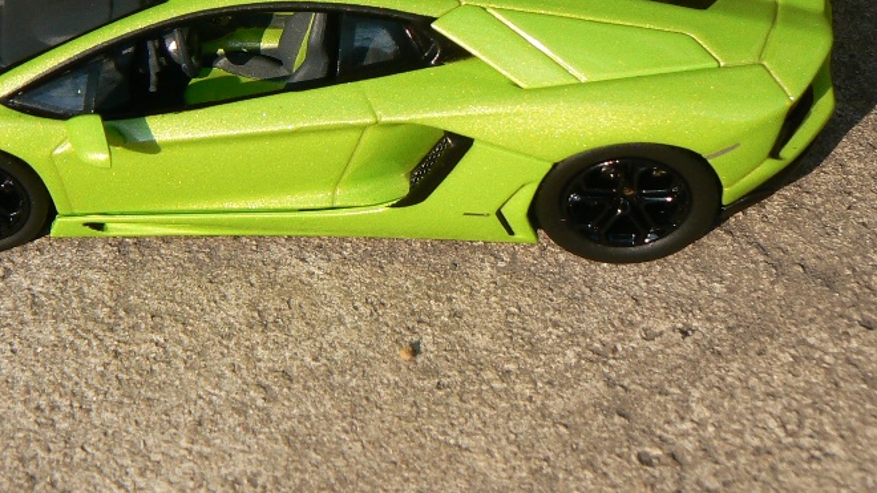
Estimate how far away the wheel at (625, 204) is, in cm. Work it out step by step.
Edges: (532, 205), (720, 205)
Actual span ≈ 3.2 cm
Span in the image = 720 - 532 = 188 px
Focal length ≈ 2510 px
Distance from the camera = focal length × actual span / span in the image = 2510 × 3.2 / 188 = 42.7 cm
